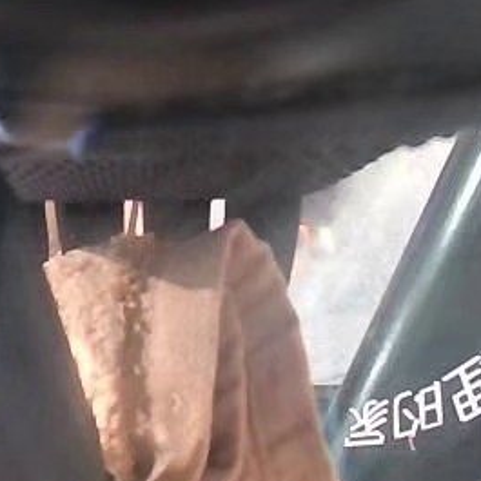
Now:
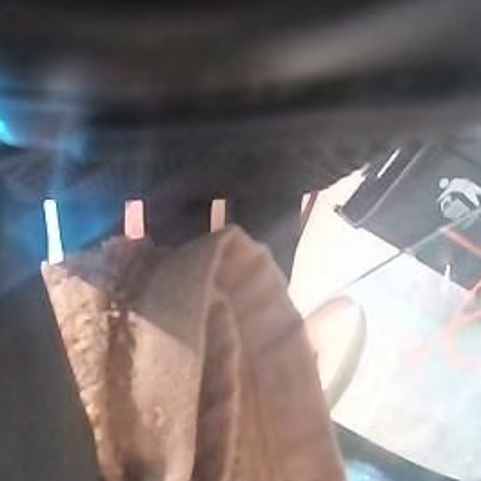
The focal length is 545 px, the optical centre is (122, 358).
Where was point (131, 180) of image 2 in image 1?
on the gripper
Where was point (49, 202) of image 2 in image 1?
on the gripper
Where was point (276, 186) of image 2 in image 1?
on the gripper
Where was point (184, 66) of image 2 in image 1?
on the gripper
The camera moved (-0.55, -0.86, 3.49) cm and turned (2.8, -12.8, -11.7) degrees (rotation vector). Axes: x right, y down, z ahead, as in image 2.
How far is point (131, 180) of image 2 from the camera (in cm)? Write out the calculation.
Same point in image 1: it moves with the camera, so can't triangulate
Estimated depth ~ 6.3 cm
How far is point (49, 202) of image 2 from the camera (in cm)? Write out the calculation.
Same point in image 1: it moves with the camera, so can't triangulate
Estimated depth ~ 6.1 cm
